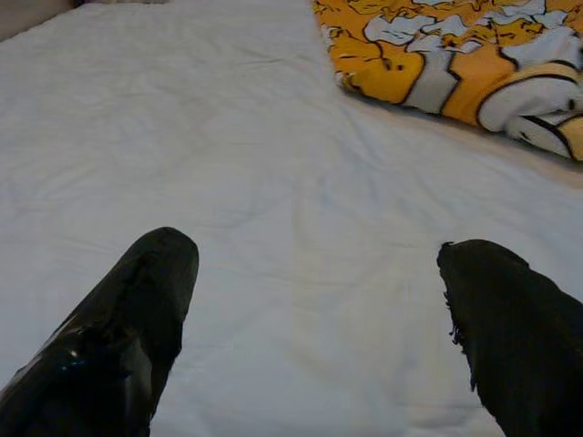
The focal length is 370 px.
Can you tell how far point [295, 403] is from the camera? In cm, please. 24.0 cm.
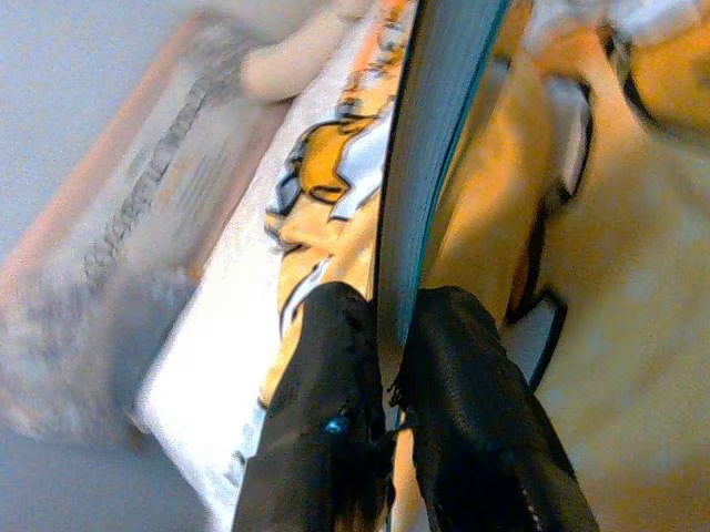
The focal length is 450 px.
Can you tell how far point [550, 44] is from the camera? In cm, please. 29.5 cm.
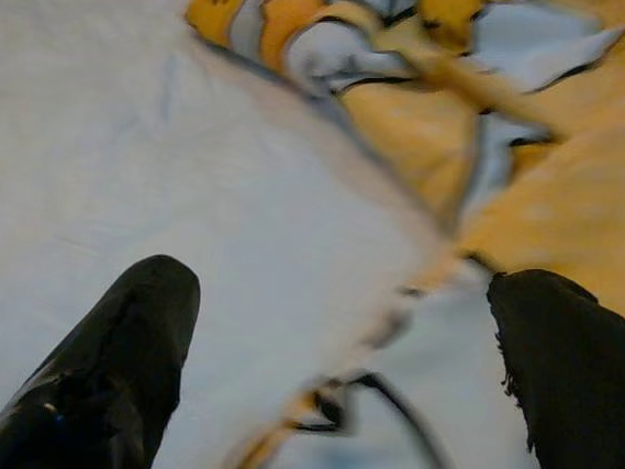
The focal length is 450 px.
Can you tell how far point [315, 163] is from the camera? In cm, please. 32.1 cm.
